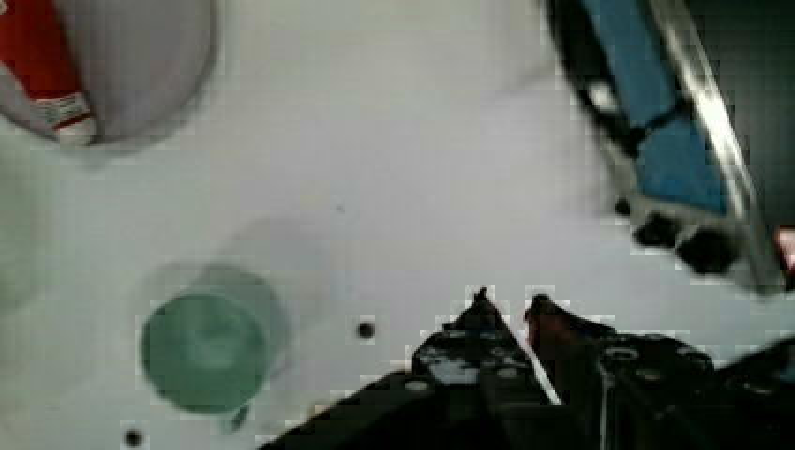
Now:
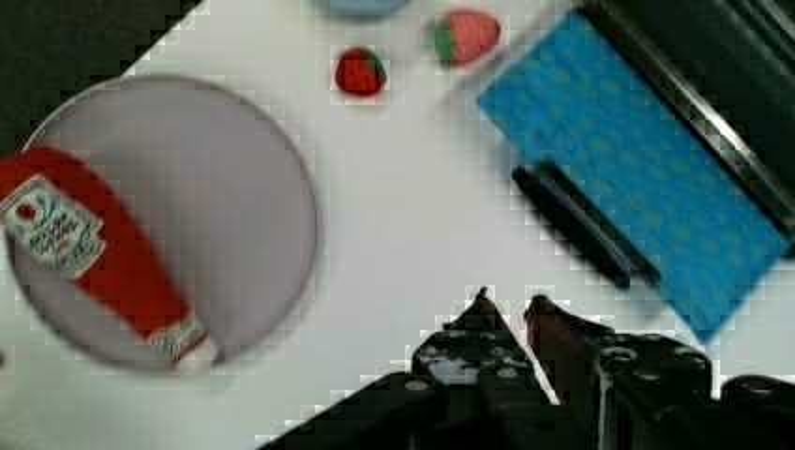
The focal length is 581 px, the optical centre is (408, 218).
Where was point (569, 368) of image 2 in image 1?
on the gripper
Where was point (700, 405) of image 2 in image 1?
on the gripper
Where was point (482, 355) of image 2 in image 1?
on the gripper
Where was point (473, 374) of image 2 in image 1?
on the gripper
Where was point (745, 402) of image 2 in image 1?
on the gripper
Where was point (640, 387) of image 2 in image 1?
on the gripper
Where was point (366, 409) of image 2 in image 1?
on the gripper
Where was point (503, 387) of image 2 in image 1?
on the gripper
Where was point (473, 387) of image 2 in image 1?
on the gripper
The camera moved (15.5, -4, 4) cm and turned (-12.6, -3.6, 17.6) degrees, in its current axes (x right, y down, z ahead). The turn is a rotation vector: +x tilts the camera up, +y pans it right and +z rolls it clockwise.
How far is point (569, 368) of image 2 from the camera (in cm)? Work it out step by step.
Match in image 1: it moves with the camera, so can't triangulate
Depth by eye ≈ 14.6 cm
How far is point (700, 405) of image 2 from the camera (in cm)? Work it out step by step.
Match in image 1: it moves with the camera, so can't triangulate
Depth by eye ≈ 8.9 cm
